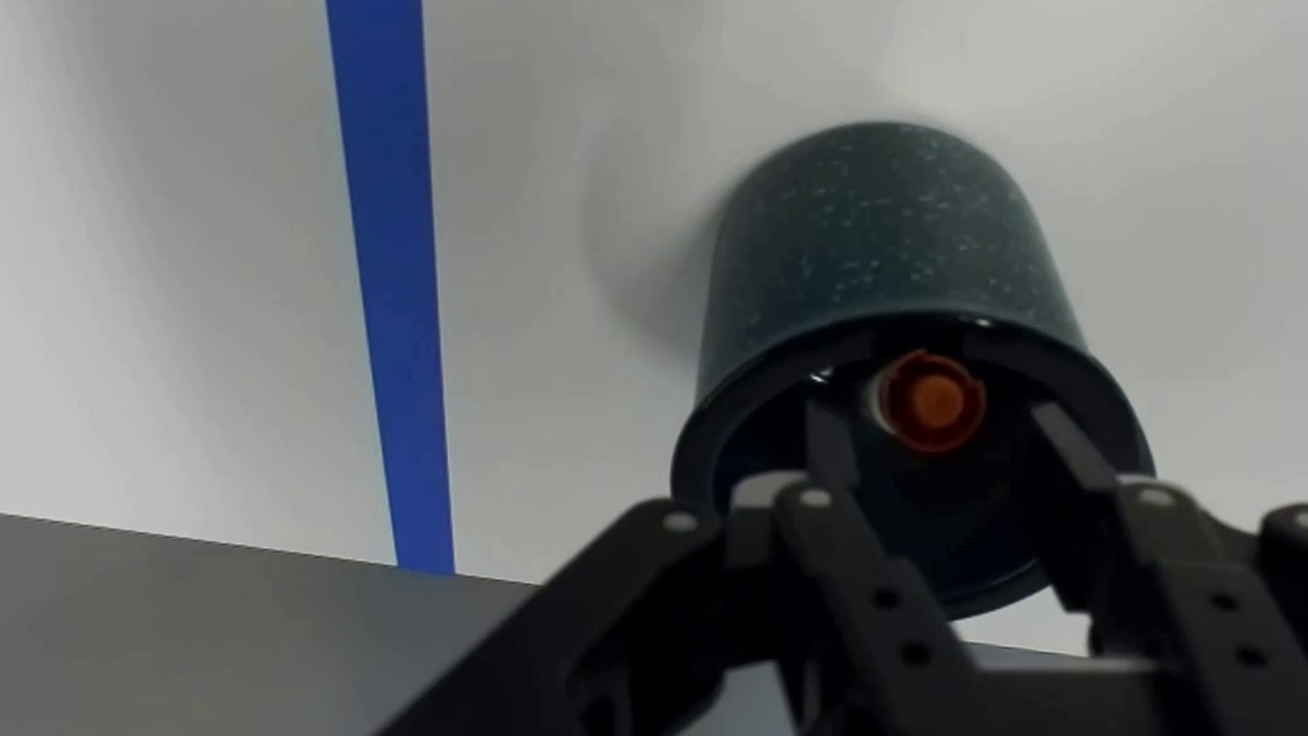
How broad is the marker? 0.020 m
Which is closer: the marker, the cup? The marker
What's the 3D distance the marker seen at (x=934, y=401) to the cup seen at (x=887, y=233)? 0.049 m
